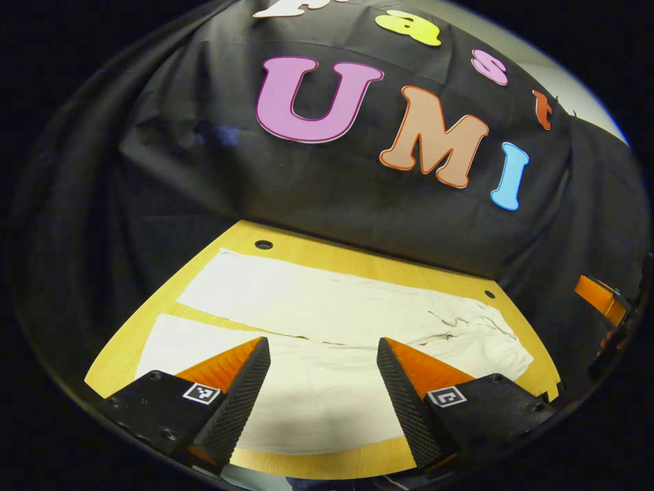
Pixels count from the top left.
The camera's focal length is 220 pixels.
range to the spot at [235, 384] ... 0.075m
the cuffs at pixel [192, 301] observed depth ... 0.321m
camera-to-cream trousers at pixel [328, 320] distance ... 0.366m
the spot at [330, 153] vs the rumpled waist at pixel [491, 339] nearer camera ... The rumpled waist at pixel [491, 339]
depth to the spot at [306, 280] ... 0.466m
